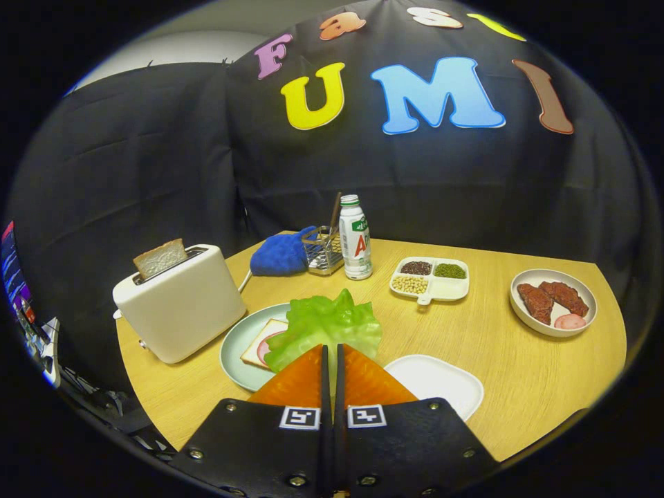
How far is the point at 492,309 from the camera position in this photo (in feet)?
1.01

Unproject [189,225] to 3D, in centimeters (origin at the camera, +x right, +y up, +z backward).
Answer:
(-68.2, 13.5, -93.2)

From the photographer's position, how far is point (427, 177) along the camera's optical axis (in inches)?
21.76

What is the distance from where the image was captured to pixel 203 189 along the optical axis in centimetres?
94.8

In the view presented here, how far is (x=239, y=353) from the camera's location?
29.7 cm

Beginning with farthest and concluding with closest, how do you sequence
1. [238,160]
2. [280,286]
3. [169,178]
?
1. [238,160]
2. [169,178]
3. [280,286]

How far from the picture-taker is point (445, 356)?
24.8cm

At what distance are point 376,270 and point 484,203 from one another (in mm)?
356

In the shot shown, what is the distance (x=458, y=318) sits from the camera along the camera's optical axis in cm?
31.3

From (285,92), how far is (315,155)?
373 millimetres

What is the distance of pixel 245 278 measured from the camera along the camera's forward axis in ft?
1.88

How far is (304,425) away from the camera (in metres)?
0.05

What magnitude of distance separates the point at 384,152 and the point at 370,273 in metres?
0.40

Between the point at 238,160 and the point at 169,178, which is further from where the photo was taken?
the point at 238,160

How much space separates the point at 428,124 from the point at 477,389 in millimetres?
652

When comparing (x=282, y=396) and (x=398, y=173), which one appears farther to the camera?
(x=398, y=173)

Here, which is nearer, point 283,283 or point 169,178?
point 283,283

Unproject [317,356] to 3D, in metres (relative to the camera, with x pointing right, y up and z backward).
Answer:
(-0.009, -0.074, -0.121)

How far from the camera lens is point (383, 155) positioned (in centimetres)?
59.9

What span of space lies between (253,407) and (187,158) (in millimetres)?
1176

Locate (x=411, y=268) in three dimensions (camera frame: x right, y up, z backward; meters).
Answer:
(0.179, -0.048, -0.484)

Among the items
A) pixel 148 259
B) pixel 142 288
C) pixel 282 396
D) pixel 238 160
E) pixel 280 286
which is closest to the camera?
pixel 282 396

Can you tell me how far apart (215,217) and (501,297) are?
118.0 cm
